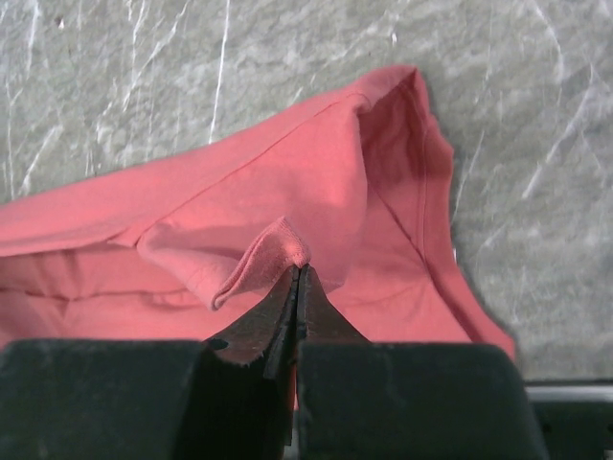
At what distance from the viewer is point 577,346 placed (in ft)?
0.895

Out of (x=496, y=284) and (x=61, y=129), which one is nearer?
(x=496, y=284)

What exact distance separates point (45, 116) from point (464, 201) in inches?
18.12

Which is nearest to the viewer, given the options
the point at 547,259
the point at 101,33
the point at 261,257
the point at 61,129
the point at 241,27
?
the point at 261,257

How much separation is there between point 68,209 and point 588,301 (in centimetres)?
48.2

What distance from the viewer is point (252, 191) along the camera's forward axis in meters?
0.305

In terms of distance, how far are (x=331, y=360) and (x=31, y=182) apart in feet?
1.782

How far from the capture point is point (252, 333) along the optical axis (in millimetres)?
82

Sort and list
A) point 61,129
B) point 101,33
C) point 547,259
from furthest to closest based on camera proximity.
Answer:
point 61,129 → point 101,33 → point 547,259

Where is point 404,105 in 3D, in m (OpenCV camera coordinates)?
(0.069, -0.094, 0.288)

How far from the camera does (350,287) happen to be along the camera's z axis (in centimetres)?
31.3

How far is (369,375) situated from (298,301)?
0.242 feet

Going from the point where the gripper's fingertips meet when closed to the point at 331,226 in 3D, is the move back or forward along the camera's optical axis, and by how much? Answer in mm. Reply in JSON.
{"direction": "forward", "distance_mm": 91}

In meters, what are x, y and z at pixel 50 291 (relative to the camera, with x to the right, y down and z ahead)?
(-0.312, 0.075, 0.439)

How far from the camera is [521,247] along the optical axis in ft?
0.911

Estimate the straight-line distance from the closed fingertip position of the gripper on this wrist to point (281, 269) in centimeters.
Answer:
1.0

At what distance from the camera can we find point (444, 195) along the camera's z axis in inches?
11.08

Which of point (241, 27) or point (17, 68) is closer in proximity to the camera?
point (241, 27)

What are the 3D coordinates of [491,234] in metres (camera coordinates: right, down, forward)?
(0.134, 0.005, 0.284)

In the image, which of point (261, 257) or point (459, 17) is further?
point (459, 17)

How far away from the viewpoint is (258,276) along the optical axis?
0.516 ft

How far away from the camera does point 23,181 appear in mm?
452

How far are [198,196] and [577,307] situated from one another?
12.25 inches

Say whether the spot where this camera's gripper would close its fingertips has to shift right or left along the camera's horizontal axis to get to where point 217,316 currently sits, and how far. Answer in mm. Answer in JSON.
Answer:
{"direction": "left", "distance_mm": 89}

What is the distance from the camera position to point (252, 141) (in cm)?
32.8

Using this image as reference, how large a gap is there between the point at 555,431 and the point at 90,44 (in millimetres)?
552

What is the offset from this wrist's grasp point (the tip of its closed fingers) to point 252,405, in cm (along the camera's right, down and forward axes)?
(-0.4, 0.7, -9.5)
